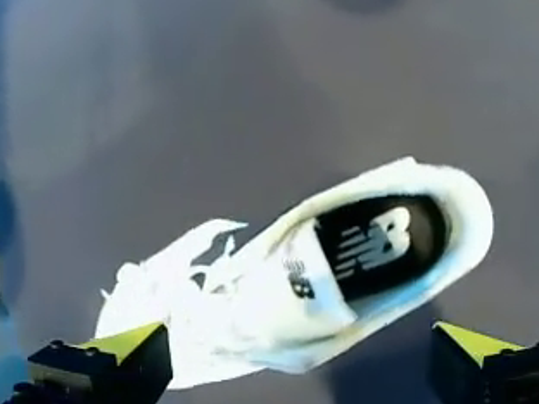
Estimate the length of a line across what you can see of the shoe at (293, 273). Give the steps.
Real span ≈ 7.7 cm
Endpoints: (276, 220), (322, 363)
Apparent span = √((322 − 276)² + (363 − 220)²) = 150 px
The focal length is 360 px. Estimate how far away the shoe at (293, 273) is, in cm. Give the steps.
Distance = focal length × real span ÷ apparent span = 360 × 7.7 ÷ 150 = 18.5 cm
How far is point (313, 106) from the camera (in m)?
0.28
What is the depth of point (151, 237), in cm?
28.7
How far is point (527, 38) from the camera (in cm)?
26.0
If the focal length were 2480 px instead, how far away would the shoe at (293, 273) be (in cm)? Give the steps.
Distance = focal length × real span ÷ apparent span = 2480 × 7.7 ÷ 150 = 127.3 cm
